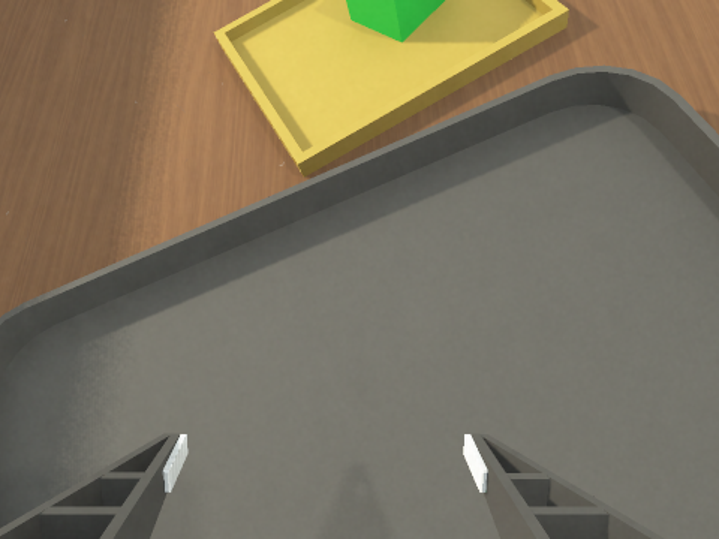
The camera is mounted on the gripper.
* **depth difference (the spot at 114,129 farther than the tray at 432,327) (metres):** 0.097
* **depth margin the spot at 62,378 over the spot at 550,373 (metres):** 0.041
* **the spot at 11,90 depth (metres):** 0.362
